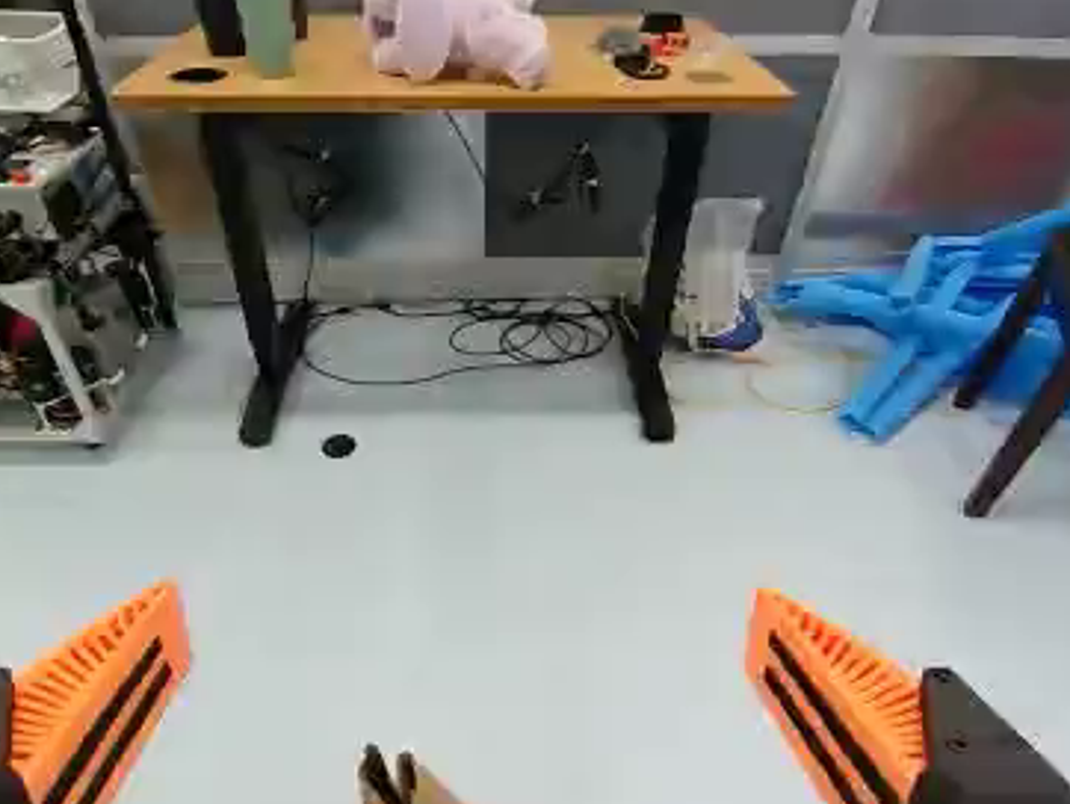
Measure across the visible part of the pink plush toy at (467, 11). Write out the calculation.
Real size ≈ 27.4 cm
Opposite edges: (363, 5), (534, 15)
Size in pixels = √((534 − 363)² + (15 − 5)²) = 171 px
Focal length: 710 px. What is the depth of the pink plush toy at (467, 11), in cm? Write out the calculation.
Depth = focal length × real size ÷ size in pixels = 710 × 27.4 ÷ 171 = 113.8 cm
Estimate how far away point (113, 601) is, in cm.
126.5
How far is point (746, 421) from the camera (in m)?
1.62
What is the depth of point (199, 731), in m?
1.08
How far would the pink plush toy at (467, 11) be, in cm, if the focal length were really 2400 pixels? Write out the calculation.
Depth = focal length × real size ÷ size in pixels = 2400 × 27.4 ÷ 171 = 384.6 cm
